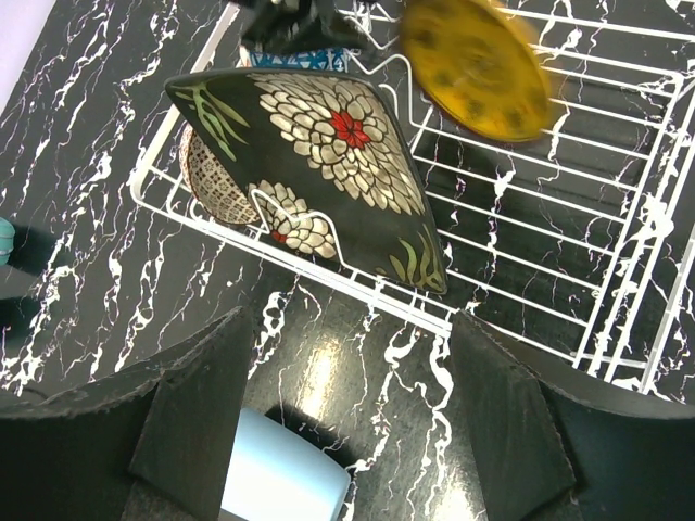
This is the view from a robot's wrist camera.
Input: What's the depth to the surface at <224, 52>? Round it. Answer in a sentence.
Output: I'd say 21 in.
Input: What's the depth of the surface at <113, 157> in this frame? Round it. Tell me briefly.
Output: Maybe 21 in.
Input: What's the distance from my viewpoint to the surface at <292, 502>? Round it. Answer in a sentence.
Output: The surface at <292, 502> sits about 12 in away.
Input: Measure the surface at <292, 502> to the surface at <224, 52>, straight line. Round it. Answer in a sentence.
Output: They're about 20 in apart.
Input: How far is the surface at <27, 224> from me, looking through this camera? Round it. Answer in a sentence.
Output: The depth is 22 in.
